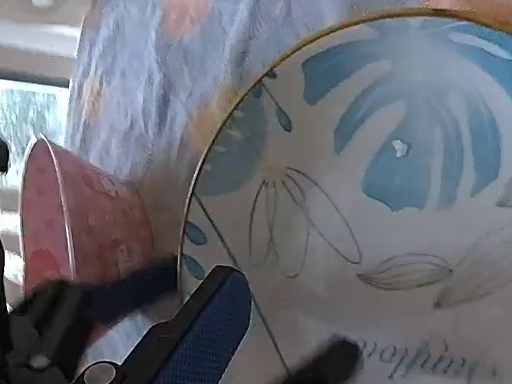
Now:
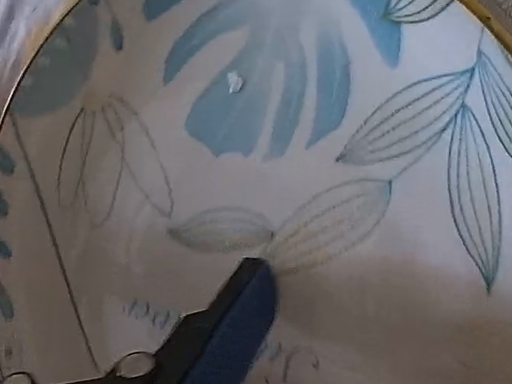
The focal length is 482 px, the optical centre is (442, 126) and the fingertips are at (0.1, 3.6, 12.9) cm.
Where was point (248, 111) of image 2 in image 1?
[415, 171]
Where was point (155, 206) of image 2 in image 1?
[345, 257]
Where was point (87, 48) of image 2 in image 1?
[258, 133]
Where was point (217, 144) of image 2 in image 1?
[393, 201]
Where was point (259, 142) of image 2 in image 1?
[429, 196]
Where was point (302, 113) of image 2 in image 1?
[463, 169]
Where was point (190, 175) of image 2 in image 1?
[373, 229]
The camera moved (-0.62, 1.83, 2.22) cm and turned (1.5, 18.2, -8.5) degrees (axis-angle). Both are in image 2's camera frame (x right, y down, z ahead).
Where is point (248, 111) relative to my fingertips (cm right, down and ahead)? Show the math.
Match in image 1: (415, 171)
Lens distortion: noticeable, but triangulation still works here
With the camera's turn undone = (415, 171) rotated by (-1.5, -18.2, 8.5) degrees = (245, 171)
Parallax in y = 171 − 111 = 60 px
Pixels from centre = 171 − 126 = 45 px
Depth = (focal length × move down − pixels from centre × move ahead) ÷ parallax = (482 × 1.83 − 45 × 2.22) ÷ 60 = (882.06 − 99.9) ÷ 60 = 782.16 ÷ 60 = 13.0 cm
Right of the camera ≈ -5.6 cm
Down from the camera ≈ -0.4 cm
Offset = (right, down, depth) − fingertips = (-5.6, -0.4, 13.0) − (0.1, 3.6, 12.9) = (-5.7, -4.0, 0.1) cm
Between the fingers? no
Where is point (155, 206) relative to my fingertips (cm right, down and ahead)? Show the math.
Match in image 1: (345, 257)
Lens distortion: too large to triangulate
Depth by eye ≈ 12.3 cm
Right of the camera ≈ -8.5 cm
Down from the camera ≈ 2.4 cm
Offset = (right, down, depth) − fingertips = (-8.5, 2.4, 12.3) − (0.1, 3.6, 12.9) = (-8.6, -1.2, -0.6) cm
Between the fingers? no
